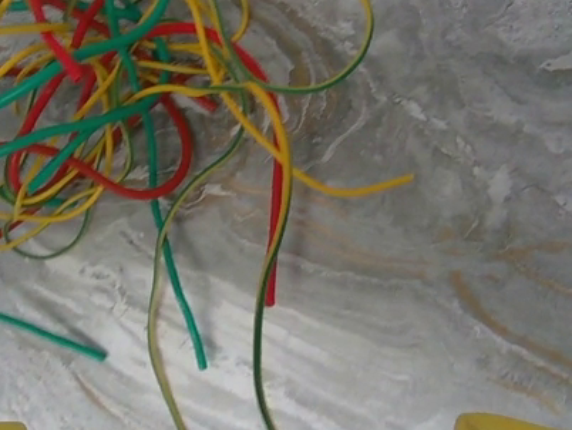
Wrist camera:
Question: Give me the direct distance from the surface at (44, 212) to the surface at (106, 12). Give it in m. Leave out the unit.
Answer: 0.075

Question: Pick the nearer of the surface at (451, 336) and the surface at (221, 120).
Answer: surface at (451, 336)

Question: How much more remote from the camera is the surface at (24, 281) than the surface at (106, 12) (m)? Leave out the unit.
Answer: 0.034

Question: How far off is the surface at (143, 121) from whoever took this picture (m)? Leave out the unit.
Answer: 0.190

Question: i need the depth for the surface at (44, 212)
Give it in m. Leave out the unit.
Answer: 0.197

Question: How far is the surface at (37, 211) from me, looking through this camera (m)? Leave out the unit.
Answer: 0.197

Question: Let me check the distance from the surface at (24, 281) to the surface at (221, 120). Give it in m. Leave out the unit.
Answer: 0.100

